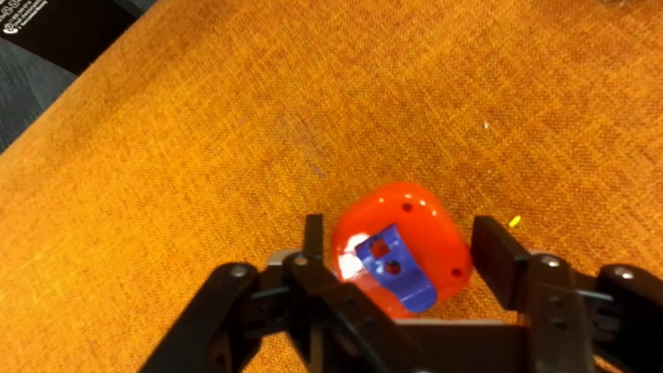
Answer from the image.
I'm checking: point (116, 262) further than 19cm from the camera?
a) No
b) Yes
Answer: b
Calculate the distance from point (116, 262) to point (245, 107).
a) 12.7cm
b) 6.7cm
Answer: a
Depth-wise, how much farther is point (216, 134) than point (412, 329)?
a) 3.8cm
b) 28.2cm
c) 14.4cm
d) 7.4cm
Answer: c
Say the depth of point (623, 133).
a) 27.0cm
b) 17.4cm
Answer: b
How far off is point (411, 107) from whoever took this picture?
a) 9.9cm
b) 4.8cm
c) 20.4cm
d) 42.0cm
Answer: c
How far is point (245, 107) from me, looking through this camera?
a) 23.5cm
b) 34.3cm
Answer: a
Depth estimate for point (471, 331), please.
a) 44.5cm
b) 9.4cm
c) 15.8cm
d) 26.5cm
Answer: b
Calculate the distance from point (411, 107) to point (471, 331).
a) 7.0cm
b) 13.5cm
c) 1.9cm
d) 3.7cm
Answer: b
